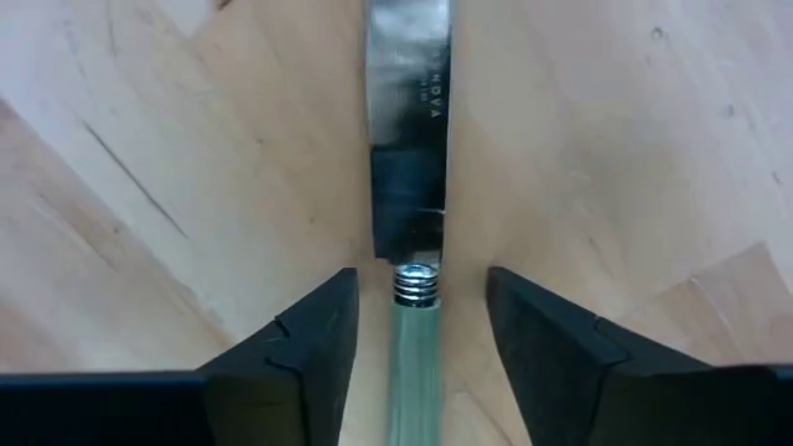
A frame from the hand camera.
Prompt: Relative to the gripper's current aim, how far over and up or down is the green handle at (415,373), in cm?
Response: left by 0.5 and down by 1.9

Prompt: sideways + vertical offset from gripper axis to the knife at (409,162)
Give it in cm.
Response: left by 0.7 and up by 3.6

